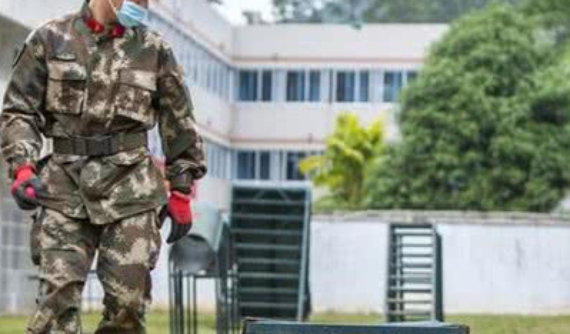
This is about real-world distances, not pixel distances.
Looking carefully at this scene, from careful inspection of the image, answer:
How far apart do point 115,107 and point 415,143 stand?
3947cm

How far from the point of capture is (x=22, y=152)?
8.07 meters

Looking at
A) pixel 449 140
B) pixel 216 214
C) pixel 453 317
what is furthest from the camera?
pixel 449 140

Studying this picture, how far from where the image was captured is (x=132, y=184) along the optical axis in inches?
323

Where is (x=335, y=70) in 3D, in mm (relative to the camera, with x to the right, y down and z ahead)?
(1714, -3306, 60396)

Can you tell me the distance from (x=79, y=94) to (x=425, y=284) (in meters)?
19.4

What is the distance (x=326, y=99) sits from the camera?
60.4 m

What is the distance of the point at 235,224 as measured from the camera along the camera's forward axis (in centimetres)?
2534

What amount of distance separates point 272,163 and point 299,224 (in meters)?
35.7

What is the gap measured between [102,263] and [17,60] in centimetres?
104

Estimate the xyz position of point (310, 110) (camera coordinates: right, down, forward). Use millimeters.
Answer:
(884, -1940, 60572)

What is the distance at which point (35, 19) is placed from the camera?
33.7m

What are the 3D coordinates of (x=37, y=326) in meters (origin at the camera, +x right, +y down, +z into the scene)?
(-1.10, 0.71, 7.86)

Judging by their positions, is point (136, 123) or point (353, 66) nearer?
point (136, 123)

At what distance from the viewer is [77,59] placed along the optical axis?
8225 mm

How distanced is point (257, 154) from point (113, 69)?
174 ft

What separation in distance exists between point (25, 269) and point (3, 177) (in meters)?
2.27

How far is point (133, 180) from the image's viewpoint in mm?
8199

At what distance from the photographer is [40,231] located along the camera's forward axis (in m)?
8.04

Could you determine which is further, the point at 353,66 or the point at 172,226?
the point at 353,66

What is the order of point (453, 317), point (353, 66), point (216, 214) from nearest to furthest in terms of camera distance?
point (216, 214)
point (453, 317)
point (353, 66)

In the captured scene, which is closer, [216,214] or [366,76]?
[216,214]

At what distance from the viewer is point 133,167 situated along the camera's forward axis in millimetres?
8238
